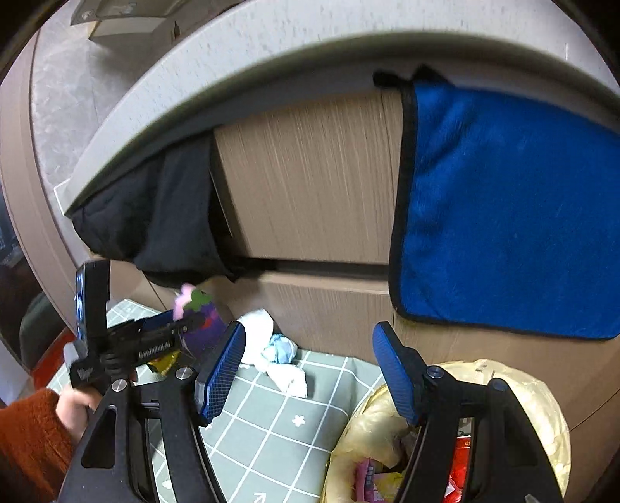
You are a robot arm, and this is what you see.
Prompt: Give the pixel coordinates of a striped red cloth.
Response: I can't answer that: there isn't a striped red cloth in the photo.

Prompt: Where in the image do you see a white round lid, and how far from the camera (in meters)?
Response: There isn't a white round lid in this view.

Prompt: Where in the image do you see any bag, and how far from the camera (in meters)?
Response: (388, 426), 0.172m

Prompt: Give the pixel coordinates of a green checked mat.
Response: (271, 418)

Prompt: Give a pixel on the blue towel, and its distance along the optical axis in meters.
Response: (504, 201), 0.107m

